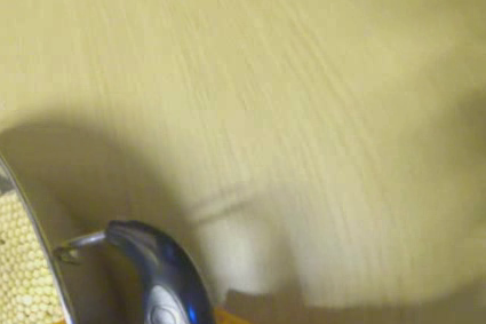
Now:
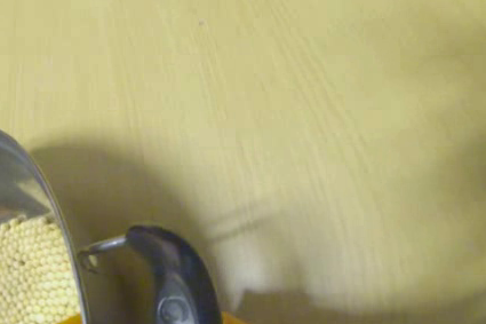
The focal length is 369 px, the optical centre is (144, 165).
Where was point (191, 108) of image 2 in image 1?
[166, 84]
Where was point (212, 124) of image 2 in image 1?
[189, 101]
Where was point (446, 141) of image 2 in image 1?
[446, 112]
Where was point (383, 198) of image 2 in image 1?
[380, 176]
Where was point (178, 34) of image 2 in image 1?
[150, 7]
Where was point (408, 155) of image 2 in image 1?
[405, 128]
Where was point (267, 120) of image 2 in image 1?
[248, 94]
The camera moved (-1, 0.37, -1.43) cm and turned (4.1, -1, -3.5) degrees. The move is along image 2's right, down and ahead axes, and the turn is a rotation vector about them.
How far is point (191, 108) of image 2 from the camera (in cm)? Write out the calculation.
In image 1: (166, 84)
Lens distortion: too large to triangulate
Depth by eye ≈ 22.3 cm
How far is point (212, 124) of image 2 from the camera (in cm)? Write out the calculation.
In image 1: (189, 101)
Lens distortion: too large to triangulate
Depth by eye ≈ 21.2 cm
